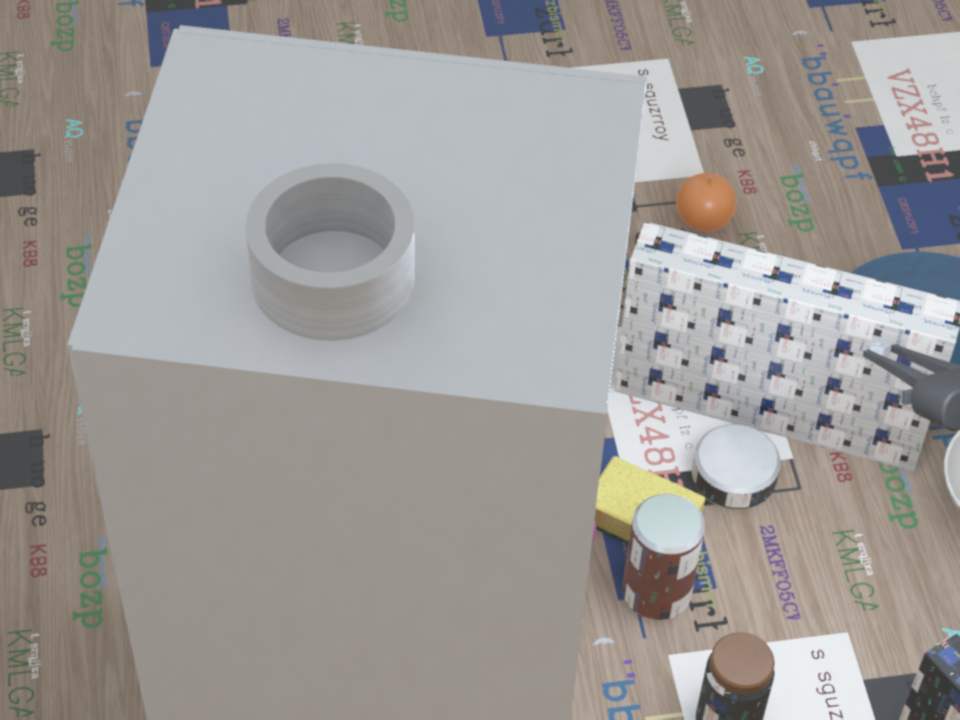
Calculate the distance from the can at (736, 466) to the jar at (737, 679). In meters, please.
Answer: roughly 0.30 m
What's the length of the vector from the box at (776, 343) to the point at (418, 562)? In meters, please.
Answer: I'd say 0.74 m.
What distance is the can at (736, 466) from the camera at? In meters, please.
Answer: Somewhere near 2.00 m.
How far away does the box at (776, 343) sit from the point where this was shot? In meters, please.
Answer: 1.96 m from the camera.
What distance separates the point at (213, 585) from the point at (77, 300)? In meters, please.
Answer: That's roughly 0.85 m.
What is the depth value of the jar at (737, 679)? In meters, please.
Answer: About 1.76 m.
